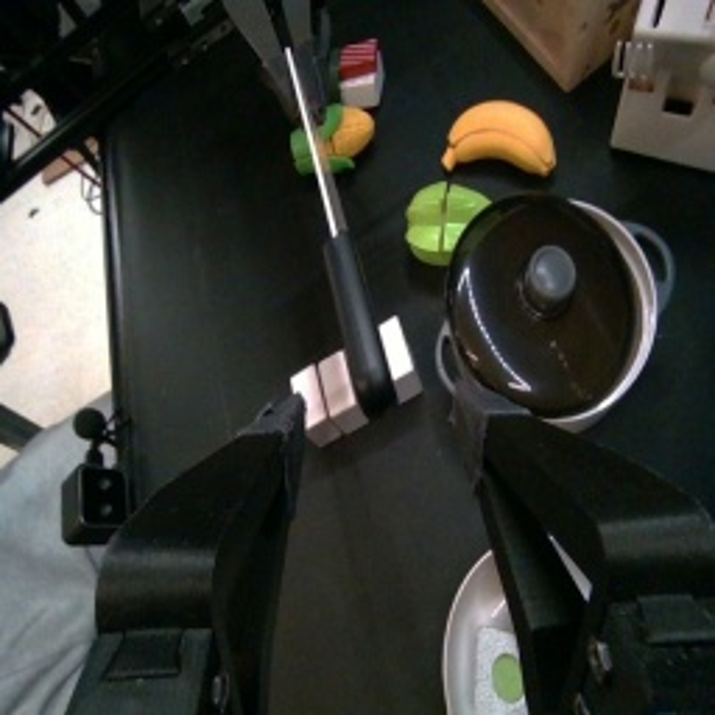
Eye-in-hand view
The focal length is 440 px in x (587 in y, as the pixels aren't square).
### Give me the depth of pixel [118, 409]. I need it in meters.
0.441 meters

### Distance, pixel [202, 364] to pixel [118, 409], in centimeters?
9.7 centimeters

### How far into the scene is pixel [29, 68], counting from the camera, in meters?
0.639 meters

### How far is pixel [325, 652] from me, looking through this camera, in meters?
0.310 meters

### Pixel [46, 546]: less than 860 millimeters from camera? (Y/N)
Y

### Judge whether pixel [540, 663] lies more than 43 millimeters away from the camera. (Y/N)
Y

